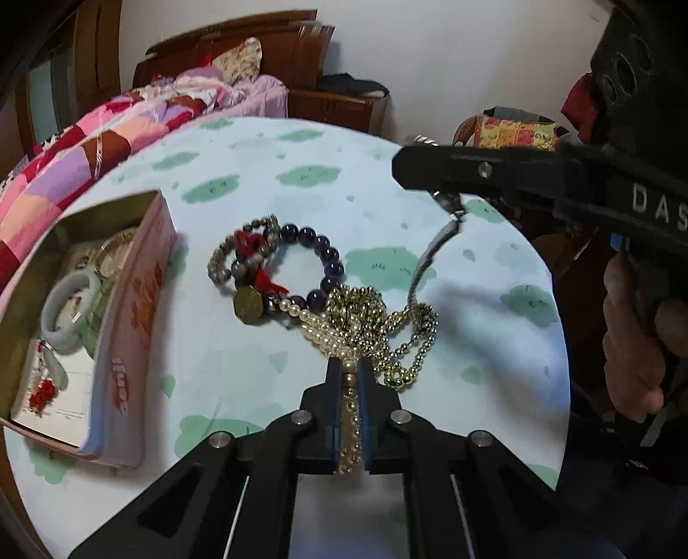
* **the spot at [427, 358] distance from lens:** 15.1 cm
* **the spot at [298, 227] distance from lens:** 21.5 cm
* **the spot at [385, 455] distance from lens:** 6.7 cm
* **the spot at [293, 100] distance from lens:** 124.5 cm
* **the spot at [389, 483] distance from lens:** 10.5 cm
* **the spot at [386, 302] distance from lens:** 17.6 cm
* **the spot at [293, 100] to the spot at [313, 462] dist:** 172.6 cm
